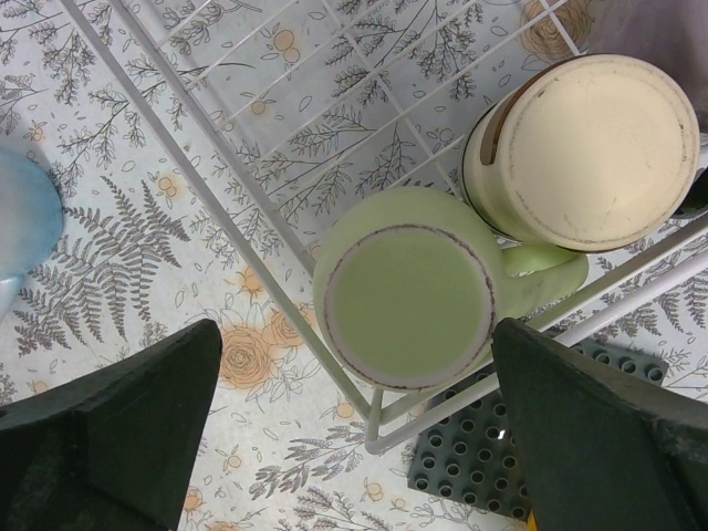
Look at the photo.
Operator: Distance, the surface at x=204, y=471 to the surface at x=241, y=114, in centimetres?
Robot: I'd say 24.7 cm.
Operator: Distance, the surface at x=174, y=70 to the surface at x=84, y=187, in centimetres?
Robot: I'd say 9.8 cm.
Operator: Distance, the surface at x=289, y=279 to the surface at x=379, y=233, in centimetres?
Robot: I'd say 16.8 cm.
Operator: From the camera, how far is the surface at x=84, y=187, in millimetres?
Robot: The depth is 316 mm.
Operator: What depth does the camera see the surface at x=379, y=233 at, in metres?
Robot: Its depth is about 0.151 m.
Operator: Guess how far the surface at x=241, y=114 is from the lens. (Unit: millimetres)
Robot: Roughly 298 mm from the viewpoint.
